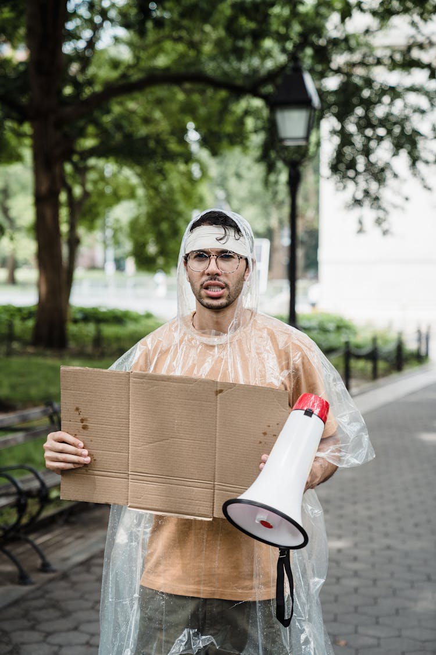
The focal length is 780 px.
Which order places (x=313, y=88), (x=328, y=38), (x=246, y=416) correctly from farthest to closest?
(x=328, y=38), (x=313, y=88), (x=246, y=416)

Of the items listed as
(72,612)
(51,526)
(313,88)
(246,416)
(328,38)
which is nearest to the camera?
(246,416)

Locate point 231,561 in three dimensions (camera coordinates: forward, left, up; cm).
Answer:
(236, -4, -71)

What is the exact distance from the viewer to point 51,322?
57.5 ft

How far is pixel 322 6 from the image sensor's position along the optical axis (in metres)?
14.6

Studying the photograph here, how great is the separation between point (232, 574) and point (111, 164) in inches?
904

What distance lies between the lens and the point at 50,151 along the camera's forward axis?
15.7m

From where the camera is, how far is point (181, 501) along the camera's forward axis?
7.37 feet

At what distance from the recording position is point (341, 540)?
6113 mm

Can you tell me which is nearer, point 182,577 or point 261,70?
point 182,577

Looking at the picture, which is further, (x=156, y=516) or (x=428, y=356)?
(x=428, y=356)

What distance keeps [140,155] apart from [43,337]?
4.65m

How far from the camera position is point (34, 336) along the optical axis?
17.7 metres

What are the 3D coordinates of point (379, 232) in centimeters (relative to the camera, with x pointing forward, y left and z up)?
(3916, -813, 478)

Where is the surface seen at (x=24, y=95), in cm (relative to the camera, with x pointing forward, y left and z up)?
(1547, 385, 462)

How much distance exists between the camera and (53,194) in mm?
16484

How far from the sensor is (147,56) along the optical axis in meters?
19.1

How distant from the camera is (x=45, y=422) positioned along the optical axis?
963 cm

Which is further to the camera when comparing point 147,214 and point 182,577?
point 147,214

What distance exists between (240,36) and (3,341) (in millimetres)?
9163

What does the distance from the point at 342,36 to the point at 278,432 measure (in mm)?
14592

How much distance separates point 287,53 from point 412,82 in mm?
3584

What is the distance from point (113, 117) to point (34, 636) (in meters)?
15.3
